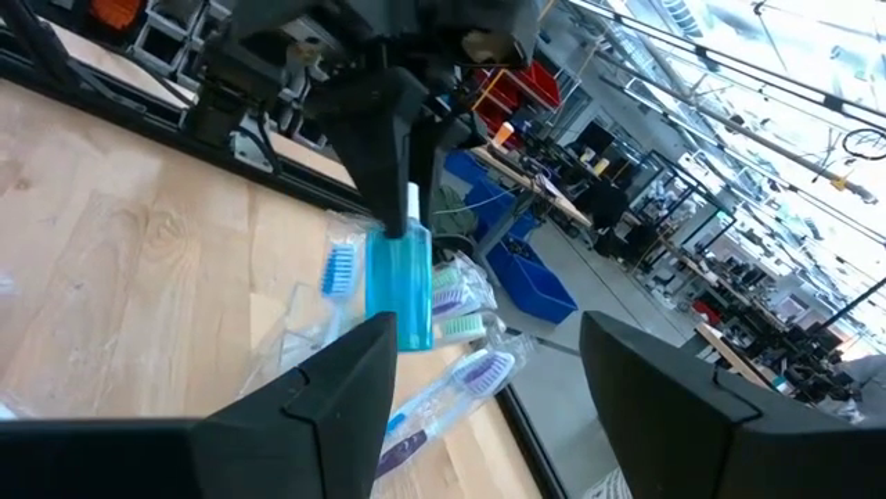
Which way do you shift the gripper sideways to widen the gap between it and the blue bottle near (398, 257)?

right

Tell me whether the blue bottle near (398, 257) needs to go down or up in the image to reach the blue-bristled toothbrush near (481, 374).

down

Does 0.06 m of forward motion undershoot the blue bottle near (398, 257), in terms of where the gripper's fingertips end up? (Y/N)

Y

